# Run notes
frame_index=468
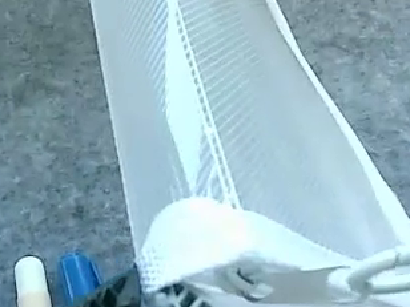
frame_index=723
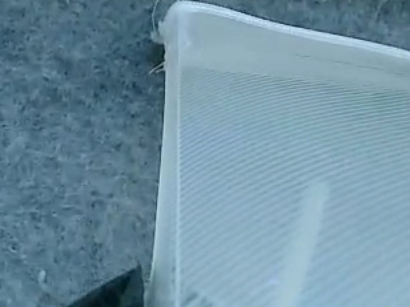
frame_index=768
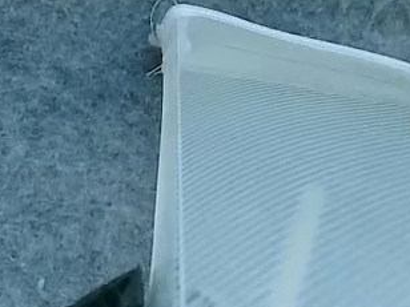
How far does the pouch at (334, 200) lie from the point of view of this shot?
~24.6cm
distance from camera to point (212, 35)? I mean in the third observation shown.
~27.0cm
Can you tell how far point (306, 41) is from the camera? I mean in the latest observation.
~27.6cm
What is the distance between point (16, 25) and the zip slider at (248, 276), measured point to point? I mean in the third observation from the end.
~22.4cm
